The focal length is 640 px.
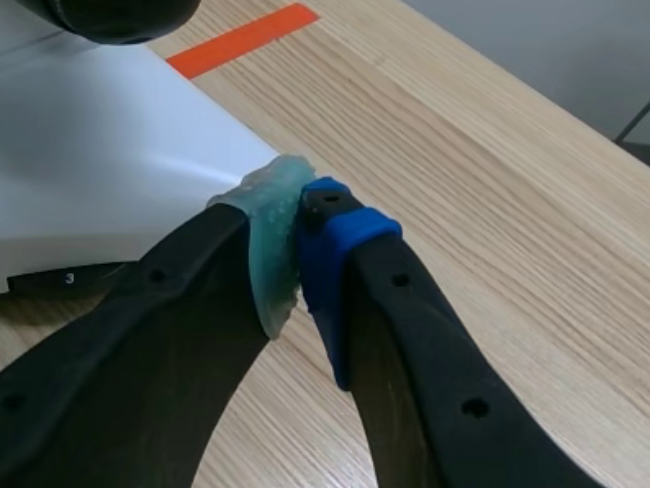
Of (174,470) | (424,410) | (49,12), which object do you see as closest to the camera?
(424,410)

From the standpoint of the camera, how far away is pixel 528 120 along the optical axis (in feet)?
1.206

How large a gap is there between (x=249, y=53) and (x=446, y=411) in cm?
32.0

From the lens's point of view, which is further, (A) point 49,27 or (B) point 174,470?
(A) point 49,27

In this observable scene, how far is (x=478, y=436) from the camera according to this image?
0.065 meters

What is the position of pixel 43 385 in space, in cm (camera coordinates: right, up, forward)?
(-3.0, -1.5, 7.2)

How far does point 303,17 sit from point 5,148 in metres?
0.229

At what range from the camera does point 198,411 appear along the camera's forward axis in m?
0.103

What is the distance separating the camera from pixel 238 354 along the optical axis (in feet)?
0.379

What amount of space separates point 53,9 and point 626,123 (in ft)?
4.169

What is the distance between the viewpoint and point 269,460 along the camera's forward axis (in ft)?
0.747

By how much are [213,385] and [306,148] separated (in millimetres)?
226

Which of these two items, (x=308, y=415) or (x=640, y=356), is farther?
(x=640, y=356)

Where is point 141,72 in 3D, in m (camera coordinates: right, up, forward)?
(-0.070, 0.066, 0.244)

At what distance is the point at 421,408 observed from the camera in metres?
0.069

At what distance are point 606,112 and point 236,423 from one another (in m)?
1.207

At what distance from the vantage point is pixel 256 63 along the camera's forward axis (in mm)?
353

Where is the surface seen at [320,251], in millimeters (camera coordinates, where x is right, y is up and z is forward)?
(-1, -1, 114)

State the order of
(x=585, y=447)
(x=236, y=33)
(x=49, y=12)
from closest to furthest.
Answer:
(x=49, y=12) → (x=585, y=447) → (x=236, y=33)

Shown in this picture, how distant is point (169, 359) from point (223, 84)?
0.270 meters

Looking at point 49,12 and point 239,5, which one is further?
point 239,5

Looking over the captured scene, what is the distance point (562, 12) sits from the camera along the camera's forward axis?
112.1 centimetres

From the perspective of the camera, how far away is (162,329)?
87mm
